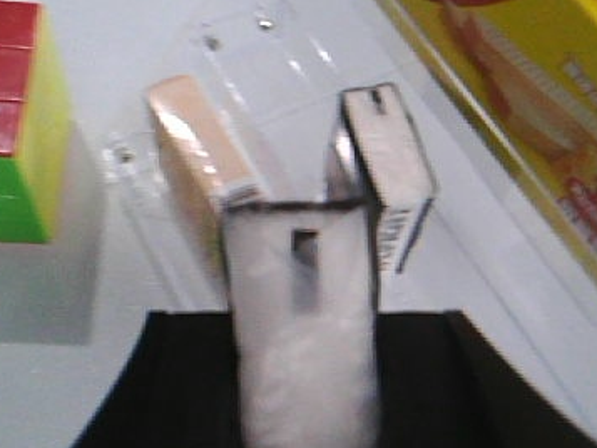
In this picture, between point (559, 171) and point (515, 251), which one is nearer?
point (559, 171)

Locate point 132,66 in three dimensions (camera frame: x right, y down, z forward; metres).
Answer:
(-0.102, -0.097, 0.501)

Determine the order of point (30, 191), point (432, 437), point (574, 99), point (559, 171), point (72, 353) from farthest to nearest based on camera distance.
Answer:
1. point (72, 353)
2. point (30, 191)
3. point (559, 171)
4. point (574, 99)
5. point (432, 437)

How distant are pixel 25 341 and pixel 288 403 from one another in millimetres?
350

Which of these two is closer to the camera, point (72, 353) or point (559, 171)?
point (559, 171)

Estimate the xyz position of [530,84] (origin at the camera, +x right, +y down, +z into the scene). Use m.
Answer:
(0.080, -0.048, 0.283)

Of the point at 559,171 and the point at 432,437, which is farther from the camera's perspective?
the point at 559,171

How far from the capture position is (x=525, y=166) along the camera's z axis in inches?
12.14

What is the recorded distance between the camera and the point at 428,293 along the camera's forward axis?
1.511ft

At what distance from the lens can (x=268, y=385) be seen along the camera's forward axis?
0.100m

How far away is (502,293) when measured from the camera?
0.466 metres

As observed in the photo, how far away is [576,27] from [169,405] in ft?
0.662

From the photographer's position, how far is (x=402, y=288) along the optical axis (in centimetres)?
45.9

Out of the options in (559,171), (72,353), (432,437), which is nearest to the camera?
(432,437)

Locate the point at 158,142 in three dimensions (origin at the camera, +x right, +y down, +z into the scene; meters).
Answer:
(-0.071, -0.041, 0.414)

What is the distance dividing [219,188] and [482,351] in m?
0.275

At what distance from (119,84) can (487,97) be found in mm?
260

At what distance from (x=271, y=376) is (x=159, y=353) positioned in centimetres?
1.6

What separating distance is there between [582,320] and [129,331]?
0.806 feet

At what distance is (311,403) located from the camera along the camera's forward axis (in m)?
0.099

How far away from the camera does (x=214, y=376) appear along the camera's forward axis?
0.331ft

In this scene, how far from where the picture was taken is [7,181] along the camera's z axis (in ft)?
1.245

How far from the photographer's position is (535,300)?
0.467m
